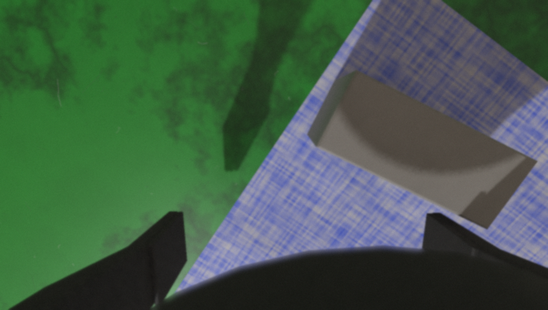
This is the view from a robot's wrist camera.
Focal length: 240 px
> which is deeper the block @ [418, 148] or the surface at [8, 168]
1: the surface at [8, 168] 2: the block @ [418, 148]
1: the surface at [8, 168]
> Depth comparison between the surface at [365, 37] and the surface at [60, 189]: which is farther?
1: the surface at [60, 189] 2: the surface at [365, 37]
1: the surface at [60, 189]
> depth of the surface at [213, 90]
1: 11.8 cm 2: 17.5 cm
1: 11.8 cm
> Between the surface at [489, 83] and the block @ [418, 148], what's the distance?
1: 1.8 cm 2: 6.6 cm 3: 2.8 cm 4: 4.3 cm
2: 6.6 cm
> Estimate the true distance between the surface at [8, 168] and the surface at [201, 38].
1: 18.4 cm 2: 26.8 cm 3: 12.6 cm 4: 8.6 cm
3: 12.6 cm
